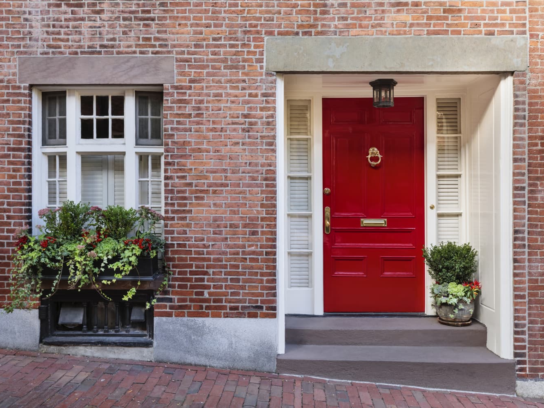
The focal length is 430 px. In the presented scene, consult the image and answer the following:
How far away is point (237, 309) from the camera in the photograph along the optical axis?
442cm

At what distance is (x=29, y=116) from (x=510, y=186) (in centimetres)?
494

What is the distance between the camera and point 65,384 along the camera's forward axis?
3.96 m

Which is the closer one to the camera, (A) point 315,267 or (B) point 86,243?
(B) point 86,243

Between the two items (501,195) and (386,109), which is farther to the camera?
(386,109)

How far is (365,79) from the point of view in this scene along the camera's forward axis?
4683mm

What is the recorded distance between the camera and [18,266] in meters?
4.49

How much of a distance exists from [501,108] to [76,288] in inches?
184

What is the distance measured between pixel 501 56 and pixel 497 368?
306 centimetres

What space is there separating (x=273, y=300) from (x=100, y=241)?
1809 mm

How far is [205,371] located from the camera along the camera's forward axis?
431cm

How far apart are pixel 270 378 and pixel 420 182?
2.81 meters

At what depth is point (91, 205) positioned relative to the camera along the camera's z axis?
15.7ft

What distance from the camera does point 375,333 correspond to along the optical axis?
4610 millimetres

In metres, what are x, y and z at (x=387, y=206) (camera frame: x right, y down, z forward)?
(1.39, 0.03, 5.15)

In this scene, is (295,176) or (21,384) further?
(295,176)

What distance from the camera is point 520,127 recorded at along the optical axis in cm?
423

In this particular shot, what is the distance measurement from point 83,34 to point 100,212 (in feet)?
5.96

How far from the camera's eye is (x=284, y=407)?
3.73 meters

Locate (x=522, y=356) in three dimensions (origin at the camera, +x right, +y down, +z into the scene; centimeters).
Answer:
(248, 151, 423)

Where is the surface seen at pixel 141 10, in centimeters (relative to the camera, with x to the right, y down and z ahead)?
(-132, -196, 442)
